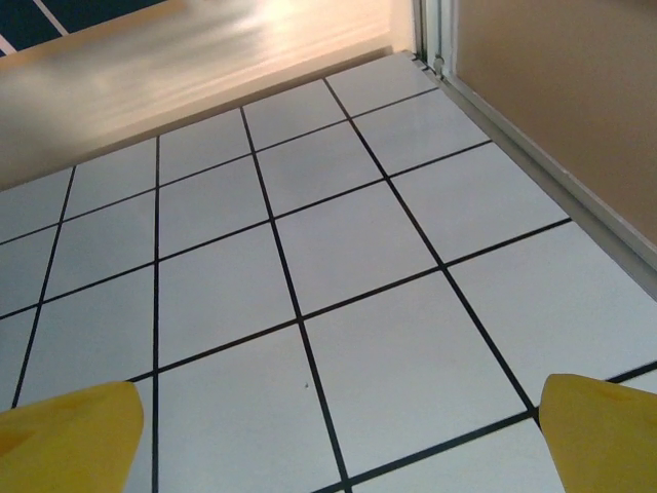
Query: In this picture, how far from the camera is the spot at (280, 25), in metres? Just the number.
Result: 0.444
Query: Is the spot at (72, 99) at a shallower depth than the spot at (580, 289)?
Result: no
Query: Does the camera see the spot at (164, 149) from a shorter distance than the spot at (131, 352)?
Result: no
